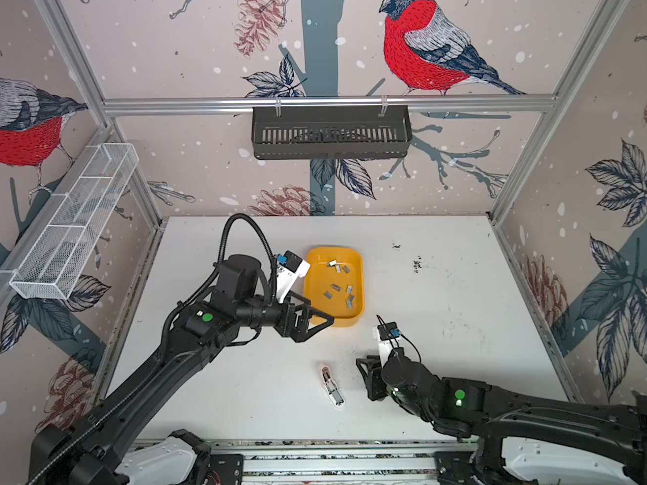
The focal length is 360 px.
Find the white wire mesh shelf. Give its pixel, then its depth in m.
(48, 269), 0.710 m
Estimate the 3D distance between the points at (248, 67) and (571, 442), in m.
0.97
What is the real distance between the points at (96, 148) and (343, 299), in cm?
76.2
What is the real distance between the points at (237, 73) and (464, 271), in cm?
85.6
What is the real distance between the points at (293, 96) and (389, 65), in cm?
25.8
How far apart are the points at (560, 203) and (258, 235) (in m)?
0.81
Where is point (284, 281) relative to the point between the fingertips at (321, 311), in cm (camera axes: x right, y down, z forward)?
-7.0, -6.6, -6.2
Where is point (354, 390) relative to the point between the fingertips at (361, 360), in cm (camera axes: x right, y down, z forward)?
-0.7, 9.5, 6.7
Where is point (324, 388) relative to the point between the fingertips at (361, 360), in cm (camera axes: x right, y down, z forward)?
-7.8, 8.2, 5.4
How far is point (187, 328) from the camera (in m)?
0.54
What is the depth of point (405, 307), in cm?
101.2
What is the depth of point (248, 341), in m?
0.65
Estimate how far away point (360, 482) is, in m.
0.74
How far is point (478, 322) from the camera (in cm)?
97.5
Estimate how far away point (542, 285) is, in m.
1.03
